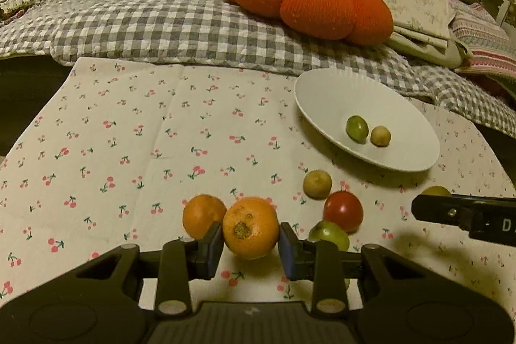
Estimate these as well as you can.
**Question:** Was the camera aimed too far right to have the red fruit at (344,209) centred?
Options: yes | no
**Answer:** no

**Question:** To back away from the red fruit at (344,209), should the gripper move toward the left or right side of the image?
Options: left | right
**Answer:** left

